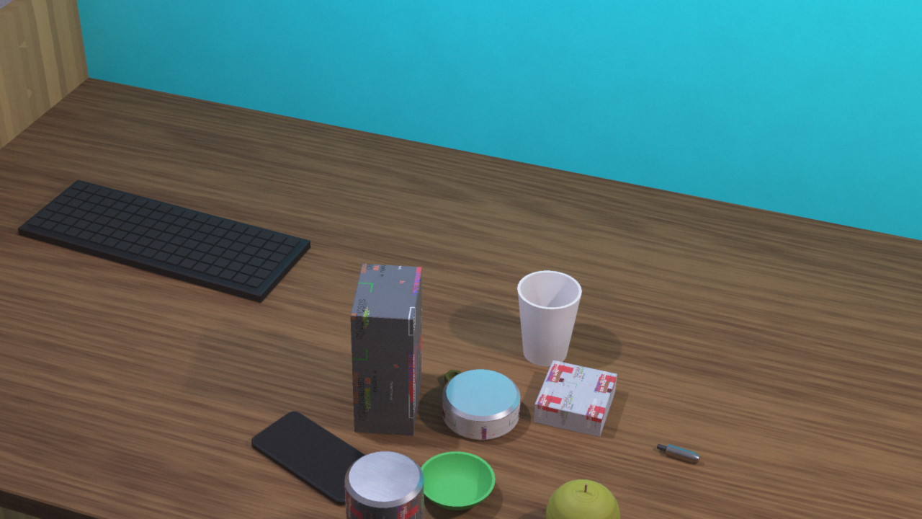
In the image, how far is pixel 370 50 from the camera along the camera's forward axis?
192.2 cm

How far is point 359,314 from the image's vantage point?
4.534ft

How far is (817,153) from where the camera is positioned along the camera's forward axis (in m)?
1.780

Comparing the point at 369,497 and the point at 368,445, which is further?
the point at 368,445

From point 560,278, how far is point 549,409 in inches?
6.65

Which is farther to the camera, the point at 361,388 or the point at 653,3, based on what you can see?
the point at 653,3

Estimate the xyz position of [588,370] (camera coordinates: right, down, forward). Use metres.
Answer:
(0.143, 0.124, 1.524)

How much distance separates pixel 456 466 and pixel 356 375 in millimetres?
141

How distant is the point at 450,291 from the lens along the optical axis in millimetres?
1685

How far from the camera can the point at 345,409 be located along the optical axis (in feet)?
4.934

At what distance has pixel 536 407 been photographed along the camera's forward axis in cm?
147.8

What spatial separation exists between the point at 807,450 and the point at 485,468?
35.5cm

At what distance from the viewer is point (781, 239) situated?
1.793m

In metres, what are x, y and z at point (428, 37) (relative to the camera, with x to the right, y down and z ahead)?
(-0.044, -0.307, 1.879)

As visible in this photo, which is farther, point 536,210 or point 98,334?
point 536,210

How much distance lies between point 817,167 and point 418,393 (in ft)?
2.118

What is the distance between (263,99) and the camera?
2.032m
